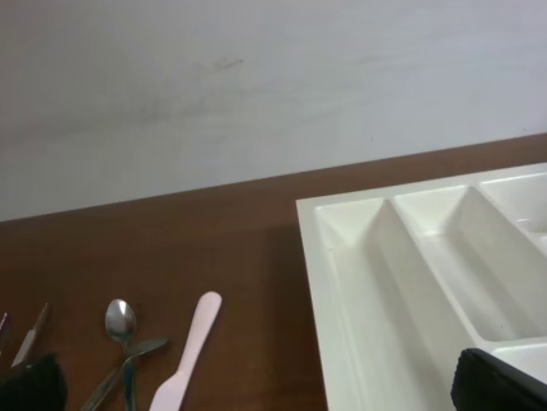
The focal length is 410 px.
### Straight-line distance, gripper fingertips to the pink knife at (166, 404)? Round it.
approximately 24 centimeters

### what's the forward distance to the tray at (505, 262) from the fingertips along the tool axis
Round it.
approximately 22 centimeters

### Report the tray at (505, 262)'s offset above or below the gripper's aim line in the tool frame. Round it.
down: 10 centimeters

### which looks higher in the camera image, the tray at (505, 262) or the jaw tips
the tray at (505, 262)

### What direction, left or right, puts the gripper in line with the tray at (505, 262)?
right

